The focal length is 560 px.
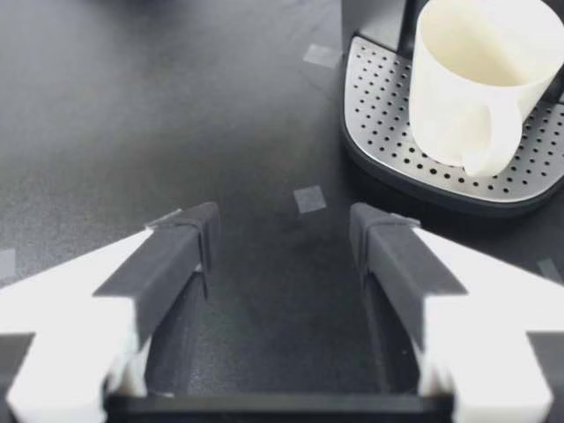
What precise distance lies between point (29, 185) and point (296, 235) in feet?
0.66

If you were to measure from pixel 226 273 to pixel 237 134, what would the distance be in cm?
11.5

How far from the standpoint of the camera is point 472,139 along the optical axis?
0.32 m

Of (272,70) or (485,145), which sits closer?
(485,145)

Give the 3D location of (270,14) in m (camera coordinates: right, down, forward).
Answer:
(-0.008, -0.178, 0.486)

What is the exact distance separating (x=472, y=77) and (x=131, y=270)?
13.32 inches

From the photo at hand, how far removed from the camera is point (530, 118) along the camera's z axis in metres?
0.38

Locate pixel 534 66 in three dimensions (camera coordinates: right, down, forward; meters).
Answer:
(0.149, -0.089, 0.327)

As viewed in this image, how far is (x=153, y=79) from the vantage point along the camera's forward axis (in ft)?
1.50

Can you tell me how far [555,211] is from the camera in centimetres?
38.0

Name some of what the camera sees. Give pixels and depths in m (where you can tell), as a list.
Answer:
- tray (388, 132): 0.378 m
- cup (480, 79)

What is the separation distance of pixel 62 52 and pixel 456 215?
351mm

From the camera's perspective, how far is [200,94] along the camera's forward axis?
0.45 meters

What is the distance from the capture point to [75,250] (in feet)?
1.26

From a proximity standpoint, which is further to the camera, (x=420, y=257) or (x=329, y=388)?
(x=329, y=388)

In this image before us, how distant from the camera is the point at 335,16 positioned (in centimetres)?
47.9

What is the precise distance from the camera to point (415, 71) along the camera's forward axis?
32.5 cm

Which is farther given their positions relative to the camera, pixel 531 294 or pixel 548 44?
pixel 548 44
